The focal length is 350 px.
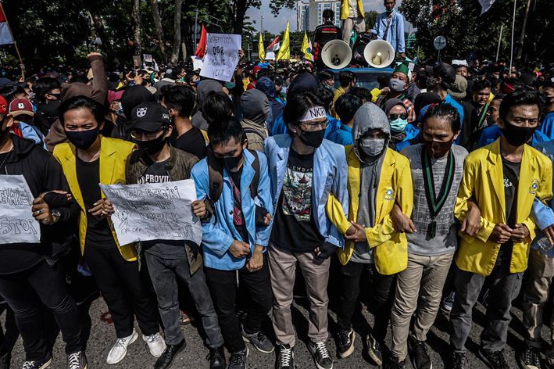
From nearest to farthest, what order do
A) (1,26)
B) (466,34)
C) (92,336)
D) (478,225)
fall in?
(478,225) < (92,336) < (1,26) < (466,34)

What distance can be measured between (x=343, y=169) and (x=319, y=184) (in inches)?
8.3

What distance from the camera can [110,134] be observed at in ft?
13.3

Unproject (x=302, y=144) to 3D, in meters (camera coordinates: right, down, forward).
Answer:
(0.20, -0.31, 2.65)

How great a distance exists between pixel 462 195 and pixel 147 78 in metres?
9.24

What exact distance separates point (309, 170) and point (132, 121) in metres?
1.34

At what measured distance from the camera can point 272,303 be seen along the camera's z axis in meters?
3.12

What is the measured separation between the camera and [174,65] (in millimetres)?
18765

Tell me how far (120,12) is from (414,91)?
113 feet

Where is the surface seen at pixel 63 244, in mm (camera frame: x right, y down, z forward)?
(-1708, 473, 2987)

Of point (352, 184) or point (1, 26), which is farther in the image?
point (1, 26)

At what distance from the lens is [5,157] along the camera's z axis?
265 cm

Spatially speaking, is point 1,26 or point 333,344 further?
point 1,26

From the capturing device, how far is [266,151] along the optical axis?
9.16ft

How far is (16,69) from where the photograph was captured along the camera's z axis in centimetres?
2175

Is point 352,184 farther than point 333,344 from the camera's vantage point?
No

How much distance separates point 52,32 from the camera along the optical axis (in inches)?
905

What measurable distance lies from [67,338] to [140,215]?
1.44 meters

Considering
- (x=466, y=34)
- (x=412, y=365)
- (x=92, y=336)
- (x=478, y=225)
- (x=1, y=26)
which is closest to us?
(x=478, y=225)

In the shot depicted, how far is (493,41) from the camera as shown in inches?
1117

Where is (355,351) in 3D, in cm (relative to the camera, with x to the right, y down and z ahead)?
(73, 153, 328)

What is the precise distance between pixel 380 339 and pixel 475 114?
324cm

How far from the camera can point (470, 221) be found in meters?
2.51
